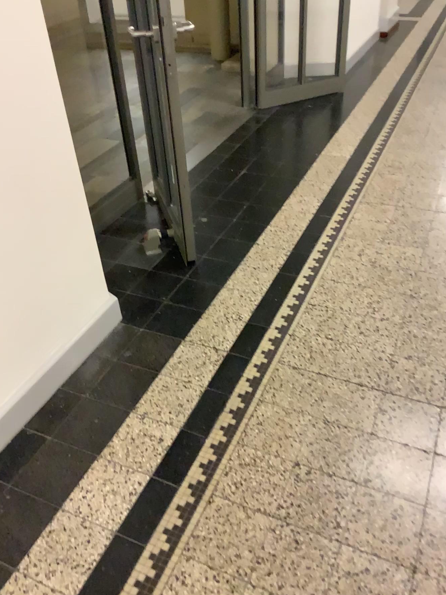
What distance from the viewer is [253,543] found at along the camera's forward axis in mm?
1521

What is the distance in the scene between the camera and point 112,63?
2.76 m

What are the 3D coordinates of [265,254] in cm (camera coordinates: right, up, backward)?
(22, 22, -272)

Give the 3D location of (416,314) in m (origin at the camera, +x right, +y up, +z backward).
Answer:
(0.82, -0.07, -2.26)

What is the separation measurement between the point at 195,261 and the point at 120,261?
15.1 inches

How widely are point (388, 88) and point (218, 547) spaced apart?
4.38 m

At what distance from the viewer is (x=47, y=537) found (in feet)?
5.14

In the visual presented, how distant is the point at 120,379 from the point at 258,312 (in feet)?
2.19

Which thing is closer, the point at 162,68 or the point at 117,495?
the point at 117,495

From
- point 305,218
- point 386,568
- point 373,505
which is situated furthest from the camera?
point 305,218

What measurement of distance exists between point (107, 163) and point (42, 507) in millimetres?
2640

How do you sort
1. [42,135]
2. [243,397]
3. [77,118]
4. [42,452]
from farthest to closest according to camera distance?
[77,118] → [243,397] → [42,452] → [42,135]

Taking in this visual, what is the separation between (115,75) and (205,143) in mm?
1205

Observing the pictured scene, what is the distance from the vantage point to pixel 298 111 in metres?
4.43

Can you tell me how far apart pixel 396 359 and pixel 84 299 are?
4.04ft

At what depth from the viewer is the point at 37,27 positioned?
5.21 ft

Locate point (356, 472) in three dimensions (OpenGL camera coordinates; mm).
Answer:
(419, -550, -1677)

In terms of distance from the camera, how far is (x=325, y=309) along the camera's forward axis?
2329mm

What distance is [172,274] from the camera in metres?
2.62

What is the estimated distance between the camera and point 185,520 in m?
1.59

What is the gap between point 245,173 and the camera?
3.51 meters

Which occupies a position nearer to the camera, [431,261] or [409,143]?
[431,261]

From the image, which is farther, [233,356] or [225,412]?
[233,356]
